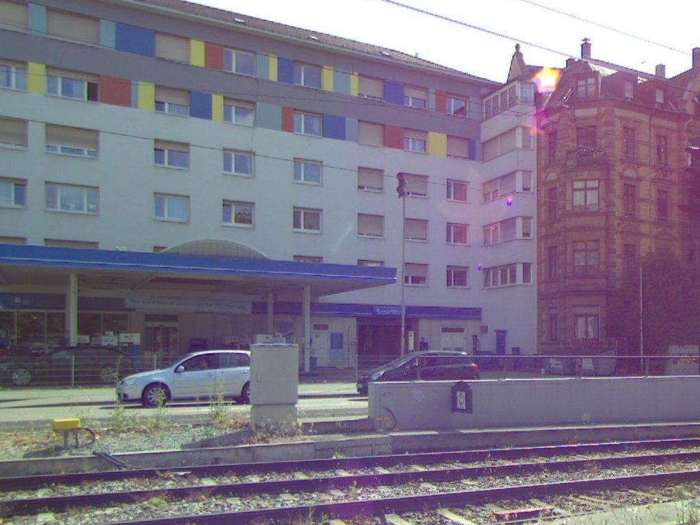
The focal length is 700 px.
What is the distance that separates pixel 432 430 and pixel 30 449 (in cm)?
615

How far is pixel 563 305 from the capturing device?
131ft

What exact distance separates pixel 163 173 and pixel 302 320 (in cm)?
1190

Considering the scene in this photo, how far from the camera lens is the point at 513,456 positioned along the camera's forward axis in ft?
36.6

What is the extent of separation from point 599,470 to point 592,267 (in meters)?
32.0

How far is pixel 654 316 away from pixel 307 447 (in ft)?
90.6

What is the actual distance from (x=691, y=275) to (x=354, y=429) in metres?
30.4

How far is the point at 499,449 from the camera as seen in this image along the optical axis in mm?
11716

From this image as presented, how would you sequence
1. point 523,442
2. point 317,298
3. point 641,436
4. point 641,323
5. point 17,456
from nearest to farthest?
1. point 17,456
2. point 523,442
3. point 641,436
4. point 641,323
5. point 317,298

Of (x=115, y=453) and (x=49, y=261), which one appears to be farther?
(x=49, y=261)

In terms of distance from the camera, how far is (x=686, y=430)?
1349 cm

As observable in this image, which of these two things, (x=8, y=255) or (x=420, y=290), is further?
(x=420, y=290)

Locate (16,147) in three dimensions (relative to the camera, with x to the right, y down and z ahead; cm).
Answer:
(-1622, -529, 3786)

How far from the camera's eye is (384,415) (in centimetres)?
1265

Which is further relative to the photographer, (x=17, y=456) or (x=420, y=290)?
(x=420, y=290)

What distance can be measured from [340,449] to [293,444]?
2.48ft

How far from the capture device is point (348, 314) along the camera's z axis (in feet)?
144

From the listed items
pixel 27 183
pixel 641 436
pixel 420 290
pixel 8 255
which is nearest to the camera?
pixel 641 436

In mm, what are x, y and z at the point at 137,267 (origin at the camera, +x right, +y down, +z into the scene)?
(-8781, 270, 31052)

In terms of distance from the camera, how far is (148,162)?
40102mm

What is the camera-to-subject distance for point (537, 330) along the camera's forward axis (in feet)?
142

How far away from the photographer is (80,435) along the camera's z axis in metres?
10.7

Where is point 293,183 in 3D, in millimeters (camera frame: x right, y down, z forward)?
(-3176, -4440, 43156)
